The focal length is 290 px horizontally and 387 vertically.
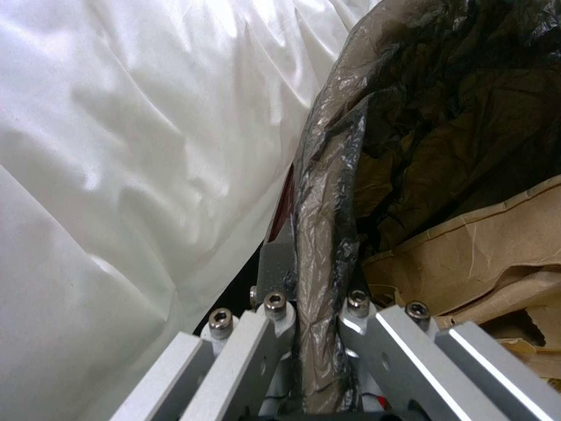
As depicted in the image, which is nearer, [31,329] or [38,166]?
[31,329]

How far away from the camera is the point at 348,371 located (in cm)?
10.1

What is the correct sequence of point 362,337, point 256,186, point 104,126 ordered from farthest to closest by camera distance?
point 256,186
point 104,126
point 362,337

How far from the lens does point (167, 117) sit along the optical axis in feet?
0.737

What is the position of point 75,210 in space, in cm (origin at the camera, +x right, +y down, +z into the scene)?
(-11.3, -0.2, 15.8)

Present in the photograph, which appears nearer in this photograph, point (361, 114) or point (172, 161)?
point (361, 114)

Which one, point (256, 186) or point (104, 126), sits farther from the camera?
point (256, 186)

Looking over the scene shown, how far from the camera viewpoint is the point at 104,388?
0.167 m

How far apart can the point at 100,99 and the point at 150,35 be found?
63mm

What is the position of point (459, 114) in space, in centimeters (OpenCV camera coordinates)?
(12.2, -5.0, 19.2)

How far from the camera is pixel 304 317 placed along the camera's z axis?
0.345 feet

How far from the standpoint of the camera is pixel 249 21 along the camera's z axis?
0.295 meters

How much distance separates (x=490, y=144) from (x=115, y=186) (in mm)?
257

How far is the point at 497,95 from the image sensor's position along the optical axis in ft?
0.595

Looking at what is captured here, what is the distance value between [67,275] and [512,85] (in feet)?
0.867

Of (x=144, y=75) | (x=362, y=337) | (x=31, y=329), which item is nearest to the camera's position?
(x=362, y=337)

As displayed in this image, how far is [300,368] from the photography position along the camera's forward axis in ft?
0.335

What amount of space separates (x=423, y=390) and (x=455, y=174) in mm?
184

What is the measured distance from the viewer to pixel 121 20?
0.669ft

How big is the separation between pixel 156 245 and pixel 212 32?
0.487ft

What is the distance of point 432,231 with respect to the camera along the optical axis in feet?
0.729

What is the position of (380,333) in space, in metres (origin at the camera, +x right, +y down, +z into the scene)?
(0.031, 0.027, 0.087)

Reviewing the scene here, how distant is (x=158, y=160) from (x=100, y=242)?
2.58 inches
